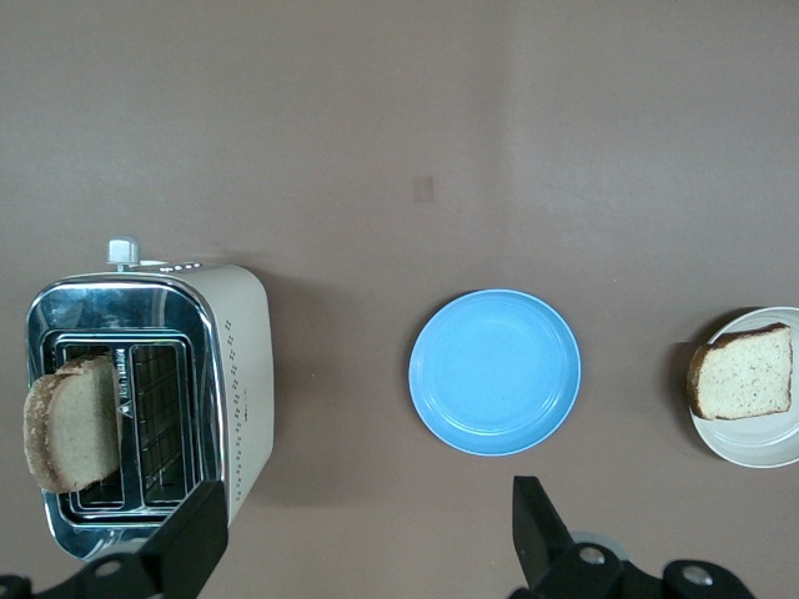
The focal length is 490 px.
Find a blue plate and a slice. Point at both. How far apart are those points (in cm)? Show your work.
Blue plate: pixel (495, 358), depth ≈ 56.8 cm
Slice: pixel (739, 374), depth ≈ 55.0 cm
Difference in the image plane ≈ 27.9 cm
Depth difference = 56.8 − 55.0 = 1.8 cm
Straight-line distance = √(difference in the image plane² + depth difference²) = √(27.9² + 1.8²) = 28.0 cm
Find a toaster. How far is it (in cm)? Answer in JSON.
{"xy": [181, 327], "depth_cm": 37.7}
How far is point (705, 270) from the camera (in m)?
0.57
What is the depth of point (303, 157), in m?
0.54
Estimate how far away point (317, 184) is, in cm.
54.1
